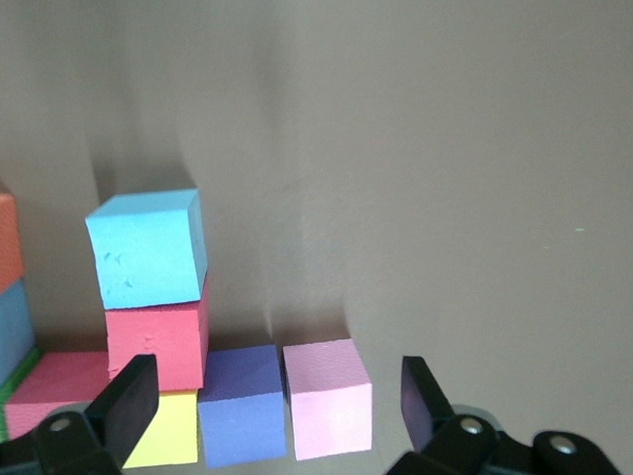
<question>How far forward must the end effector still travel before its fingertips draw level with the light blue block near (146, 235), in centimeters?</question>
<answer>8.6 cm.</answer>
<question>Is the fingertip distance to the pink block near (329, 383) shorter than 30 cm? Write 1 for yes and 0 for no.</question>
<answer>1</answer>
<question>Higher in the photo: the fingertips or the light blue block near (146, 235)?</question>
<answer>The light blue block near (146, 235).</answer>
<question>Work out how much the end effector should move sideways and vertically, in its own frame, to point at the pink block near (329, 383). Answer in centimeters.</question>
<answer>2.8 cm to the right, then 6.9 cm down.</answer>
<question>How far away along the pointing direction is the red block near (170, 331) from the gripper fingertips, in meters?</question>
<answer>0.101 m.</answer>
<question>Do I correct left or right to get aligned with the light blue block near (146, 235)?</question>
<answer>Left.</answer>
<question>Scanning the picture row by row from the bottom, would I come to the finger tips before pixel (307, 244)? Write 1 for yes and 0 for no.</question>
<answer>1.</answer>
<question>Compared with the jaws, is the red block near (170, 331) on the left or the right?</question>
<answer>Left.</answer>
